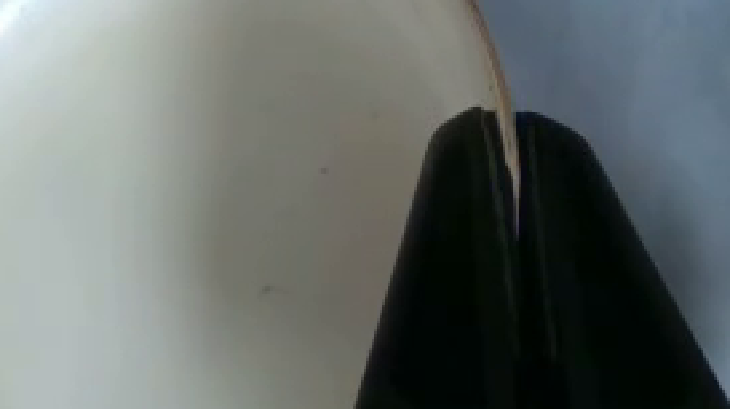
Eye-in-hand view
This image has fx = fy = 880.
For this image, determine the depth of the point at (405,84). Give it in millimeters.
Approx. 163 mm.

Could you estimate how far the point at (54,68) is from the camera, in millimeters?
Approx. 194 mm.

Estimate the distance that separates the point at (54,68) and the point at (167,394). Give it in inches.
Approx. 2.9 in.

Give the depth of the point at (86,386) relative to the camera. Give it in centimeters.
Approx. 18.3 cm.

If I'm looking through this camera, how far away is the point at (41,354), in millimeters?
Approx. 186 mm.

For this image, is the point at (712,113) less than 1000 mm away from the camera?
Yes.

